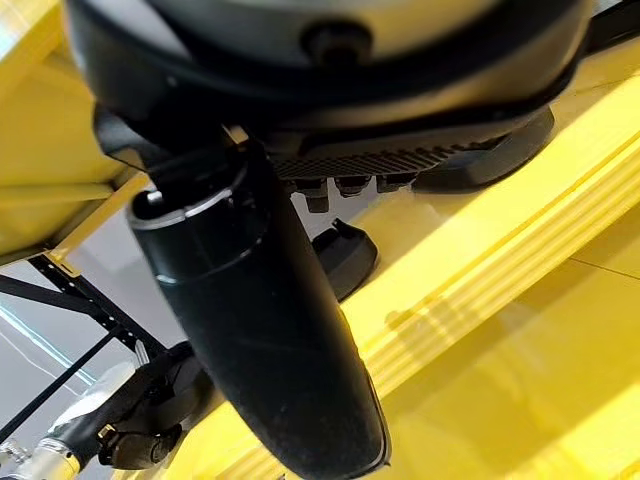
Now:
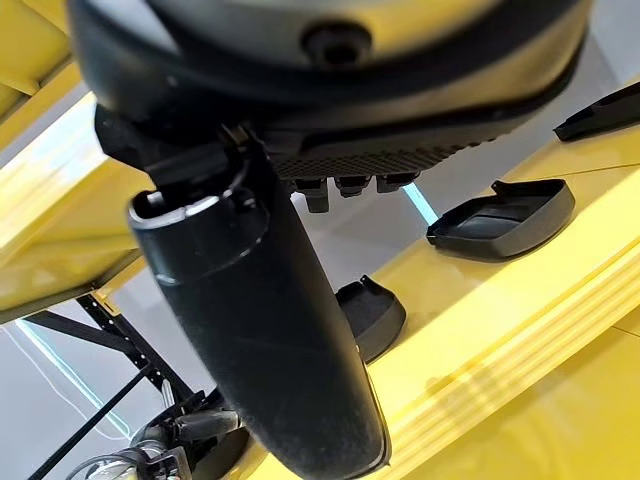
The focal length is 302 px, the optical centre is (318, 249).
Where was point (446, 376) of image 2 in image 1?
[407, 310]
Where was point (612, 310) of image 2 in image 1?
[587, 229]
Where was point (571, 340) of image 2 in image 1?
[542, 263]
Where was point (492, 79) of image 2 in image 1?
on the gripper
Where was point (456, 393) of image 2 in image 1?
[416, 326]
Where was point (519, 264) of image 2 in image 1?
[492, 192]
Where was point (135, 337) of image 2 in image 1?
[100, 299]
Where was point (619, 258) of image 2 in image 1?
[598, 172]
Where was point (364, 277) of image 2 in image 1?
[336, 220]
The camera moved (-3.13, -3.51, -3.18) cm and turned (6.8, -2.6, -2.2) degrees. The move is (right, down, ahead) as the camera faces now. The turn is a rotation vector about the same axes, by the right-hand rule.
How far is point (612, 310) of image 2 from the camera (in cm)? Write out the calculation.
Same point in image 1: (587, 229)
Lens distortion: small
With the camera's turn undone = (587, 229) rotated by (-6.8, 2.6, 2.2) degrees = (613, 276)
Shift in y = 276 − 310 = -34 px
Pixels from centre = 276 − 249 = 27 px
Depth = (focal length × move down − pixels from centre × move ahead) ÷ shift = (302 × (-3.51) − 27 × (-3.18)) ÷ (-34) = (-1060.02 − (-85.86)) ÷ (-34) = -974.16 ÷ (-34) = 28.7 cm
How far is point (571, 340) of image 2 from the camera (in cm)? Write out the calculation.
Same point in image 1: (542, 263)
Lens distortion: small
With the camera's turn undone = (542, 263) rotated by (-6.8, 2.6, 2.2) degrees = (566, 310)
Shift in y = 310 − 340 = -30 px
Pixels from centre = 310 − 249 = 61 px
Depth = (focal length × move down − pixels from centre × move ahead) ÷ shift = (302 × (-3.51) − 61 × (-3.18)) ÷ (-30) = (-1060.02 − (-193.98)) ÷ (-30) = -866.04 ÷ (-30) = 28.9 cm
